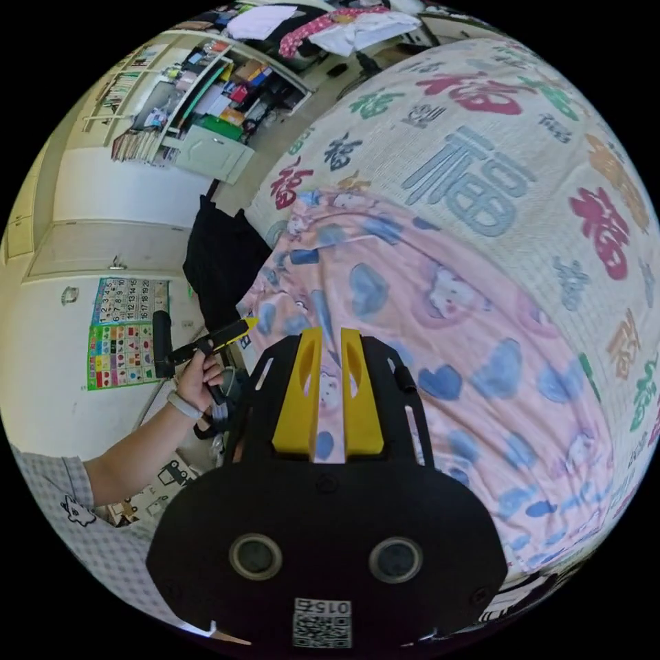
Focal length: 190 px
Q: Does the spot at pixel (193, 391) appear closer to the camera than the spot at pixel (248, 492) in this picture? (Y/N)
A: N.
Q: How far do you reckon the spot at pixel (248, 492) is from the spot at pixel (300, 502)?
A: 0.6 in.
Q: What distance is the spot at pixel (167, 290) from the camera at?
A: 49.2 in.
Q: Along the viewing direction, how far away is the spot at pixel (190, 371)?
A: 10.2 in.
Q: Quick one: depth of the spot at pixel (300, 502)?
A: 1.6 in.
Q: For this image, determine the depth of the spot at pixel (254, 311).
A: 13.8 in.
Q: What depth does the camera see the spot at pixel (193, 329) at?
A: 50.7 in.
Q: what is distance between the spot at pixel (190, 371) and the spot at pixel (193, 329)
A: 53.0 in.
